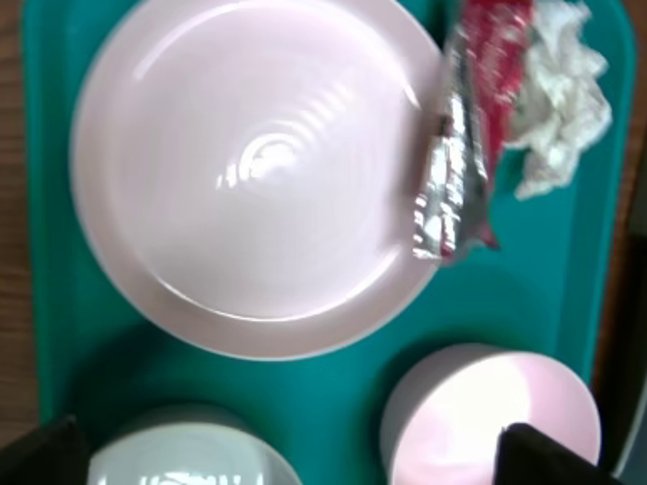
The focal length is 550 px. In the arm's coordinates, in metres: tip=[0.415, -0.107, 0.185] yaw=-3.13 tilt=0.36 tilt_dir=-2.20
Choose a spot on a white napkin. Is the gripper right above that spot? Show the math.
White napkin: pixel (562, 119)
Going straight down, the gripper lands at: (212, 258)
Offset right in the picture ≈ 0.177 m
Offset up in the picture ≈ 0.070 m
Picture right, in the arm's axes = (cos(yaw), sin(yaw)) = (cos(-3.13), sin(-3.13)) = (-1.000, -0.012)
Picture up, in the arm's axes = (-sin(yaw), cos(yaw)) = (0.012, -1.000)
Move = offset right × picture right + offset up × picture up = 0.177 × (-1.000, -0.012) + 0.070 × (0.012, -1.000) = (-0.176, -0.072) m
Target = tip + move = (0.415, -0.107) + (-0.176, -0.072) = (0.239, -0.179) m
Distance to move = √((-0.176)² + (-0.072)²) = 0.190 m
Lined up (within 0.02 m)? 0.190 ≥ 0.02, so no
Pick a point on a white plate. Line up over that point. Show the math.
White plate: pixel (264, 74)
Going straight down, the gripper lands at: (212, 258)
Offset right in the picture ≈ 0.025 m
Offset up in the picture ≈ 0.089 m
Picture right, in the arm's axes = (cos(yaw), sin(yaw)) = (cos(-3.13), sin(-3.13)) = (-1.000, -0.012)
Picture up, in the arm's axes = (-sin(yaw), cos(yaw)) = (0.012, -1.000)
Move = offset right × picture right + offset up × picture up = 0.025 × (-1.000, -0.012) + 0.089 × (0.012, -1.000) = (-0.024, -0.089) m
Target = tip + move = (0.415, -0.107) + (-0.024, -0.089) = (0.391, -0.196) m
Distance to move = √((-0.024)² + (-0.089)²) = 0.092 m
Lined up before moving (within 0.02 m)? 0.092 ≥ 0.02, so no
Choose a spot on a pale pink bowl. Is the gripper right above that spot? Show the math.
Pale pink bowl: pixel (480, 387)
Going straight down, the gripper lands at: (212, 258)
Offset right in the picture ≈ 0.153 m
Offset up in the picture ≈ -0.082 m
Picture right, in the arm's axes = (cos(yaw), sin(yaw)) = (cos(-3.13), sin(-3.13)) = (-1.000, -0.012)
Picture up, in the arm's axes = (-sin(yaw), cos(yaw)) = (0.012, -1.000)
Move = offset right × picture right + offset up × picture up = 0.153 × (-1.000, -0.012) + (-0.082) × (0.012, -1.000) = (-0.154, 0.080) m
Target = tip + move = (0.415, -0.107) + (-0.154, 0.080) = (0.261, -0.027) m
Distance to move = √((-0.154)² + 0.080²) = 0.174 m
Lined up (within 0.02 m)? 0.174 ≥ 0.02, so no
